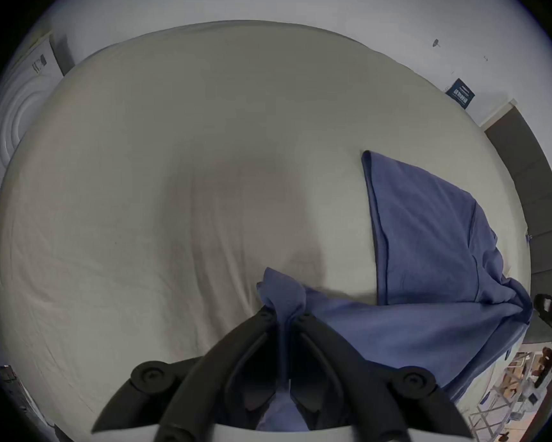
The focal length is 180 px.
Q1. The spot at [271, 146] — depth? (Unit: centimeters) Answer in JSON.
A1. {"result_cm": 20.7}

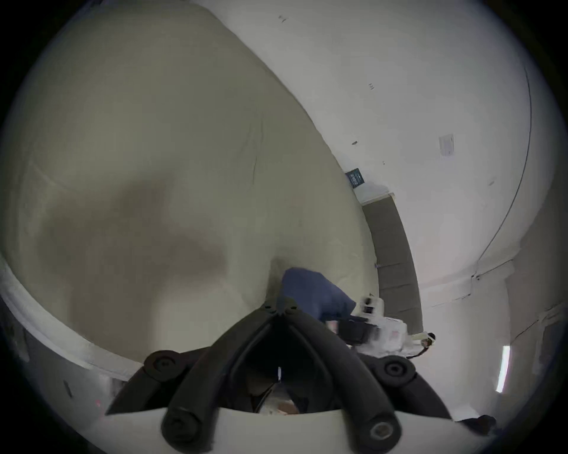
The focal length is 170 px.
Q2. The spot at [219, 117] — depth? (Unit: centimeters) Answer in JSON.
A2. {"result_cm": 23.2}

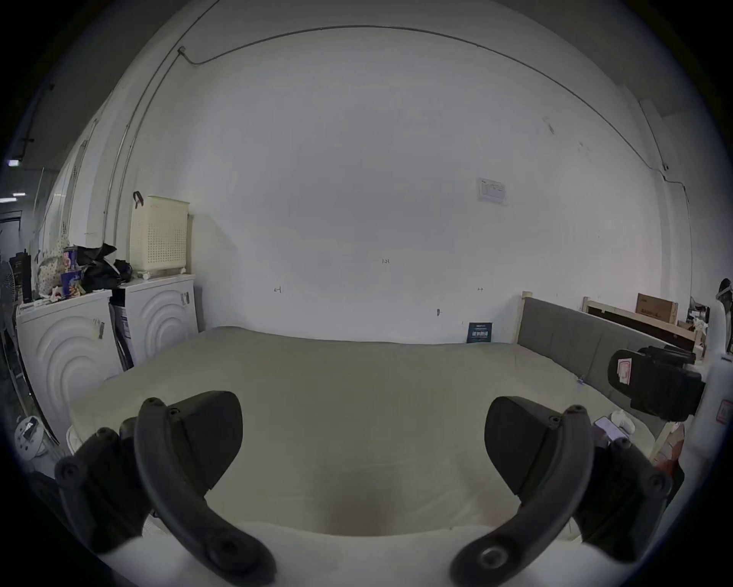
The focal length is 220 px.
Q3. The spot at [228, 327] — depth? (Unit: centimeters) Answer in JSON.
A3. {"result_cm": 122.8}

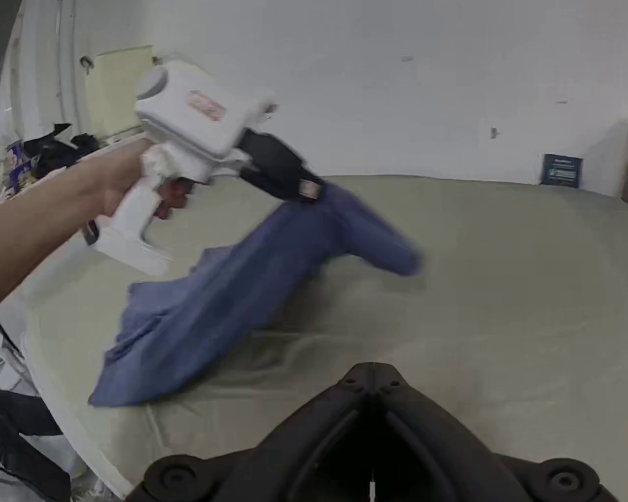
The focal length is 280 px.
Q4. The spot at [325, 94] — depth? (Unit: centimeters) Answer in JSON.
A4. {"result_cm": 104.9}

